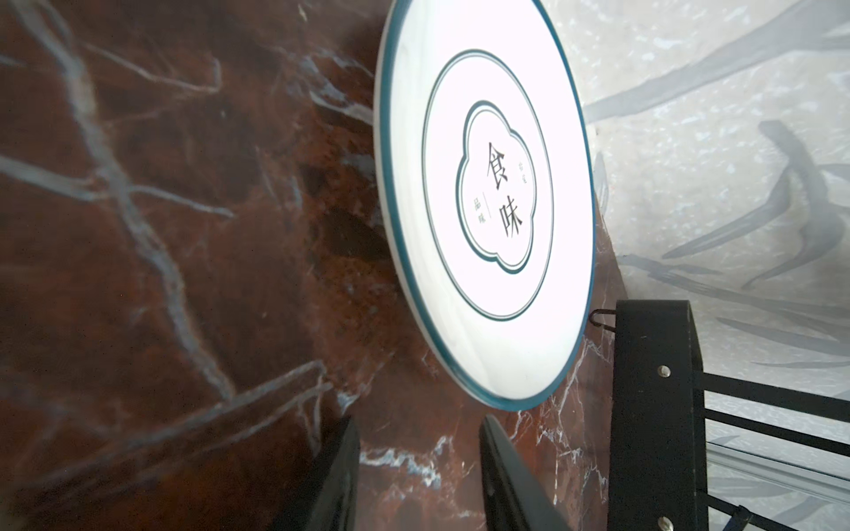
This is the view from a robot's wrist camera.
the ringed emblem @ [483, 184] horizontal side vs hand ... Right.
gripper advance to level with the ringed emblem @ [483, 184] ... 9.3 cm.
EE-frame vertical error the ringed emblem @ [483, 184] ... Up 5.3 cm.
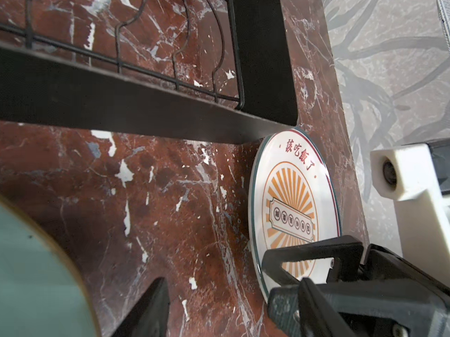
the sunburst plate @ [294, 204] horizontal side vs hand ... Right.
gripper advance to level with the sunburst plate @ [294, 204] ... 16.2 cm.
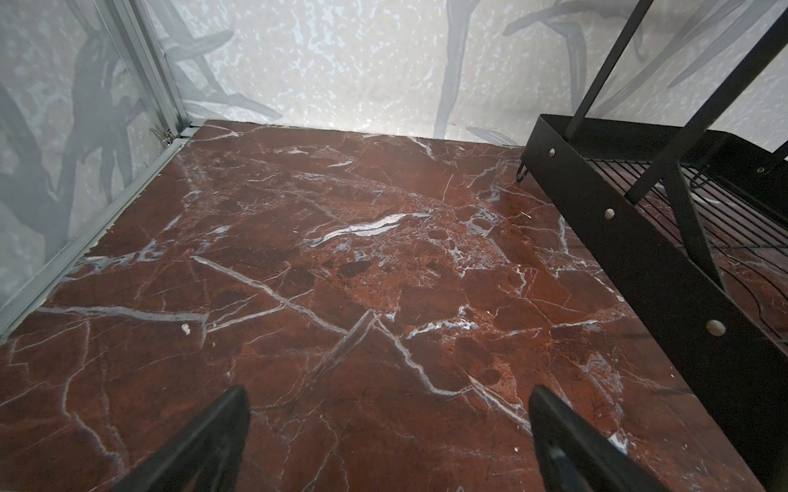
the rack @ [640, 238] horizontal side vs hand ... Right.
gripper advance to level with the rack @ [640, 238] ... 11.3 cm.
